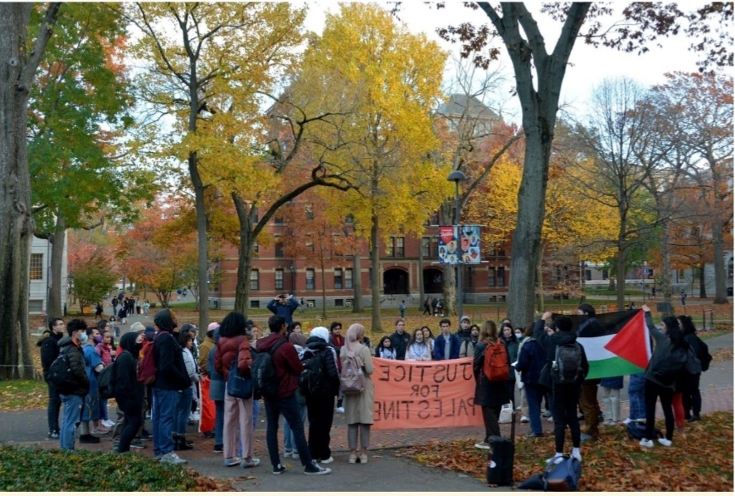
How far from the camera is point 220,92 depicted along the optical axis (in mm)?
25734

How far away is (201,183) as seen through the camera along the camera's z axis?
2647 centimetres

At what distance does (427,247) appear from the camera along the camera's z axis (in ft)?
233

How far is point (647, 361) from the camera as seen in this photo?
1138 cm

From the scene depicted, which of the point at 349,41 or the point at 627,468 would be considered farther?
the point at 349,41

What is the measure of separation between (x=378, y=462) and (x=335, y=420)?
11.6 feet

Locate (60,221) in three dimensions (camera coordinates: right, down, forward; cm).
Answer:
(-1475, -128, 3319)

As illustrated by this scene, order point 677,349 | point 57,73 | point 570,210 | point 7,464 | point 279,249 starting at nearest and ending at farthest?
point 7,464, point 677,349, point 57,73, point 570,210, point 279,249

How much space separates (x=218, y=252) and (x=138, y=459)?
4451 cm

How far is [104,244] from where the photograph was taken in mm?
72375

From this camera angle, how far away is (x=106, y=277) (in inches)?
1875

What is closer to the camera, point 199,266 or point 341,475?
point 341,475

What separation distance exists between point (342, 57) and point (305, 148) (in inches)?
205

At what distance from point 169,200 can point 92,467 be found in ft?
95.2

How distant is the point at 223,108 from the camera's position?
27000 millimetres

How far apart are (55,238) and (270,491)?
31.0 metres

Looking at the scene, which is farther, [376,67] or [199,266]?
[376,67]

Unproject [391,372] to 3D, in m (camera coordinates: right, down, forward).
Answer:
(0.41, 2.08, 11.52)

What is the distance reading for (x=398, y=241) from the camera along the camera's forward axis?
7038cm

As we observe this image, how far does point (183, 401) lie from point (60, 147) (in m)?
15.9

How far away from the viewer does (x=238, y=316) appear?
9461mm

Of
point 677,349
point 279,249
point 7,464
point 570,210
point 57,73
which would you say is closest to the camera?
point 7,464

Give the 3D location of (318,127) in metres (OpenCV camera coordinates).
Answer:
(-2.04, -5.05, 28.94)
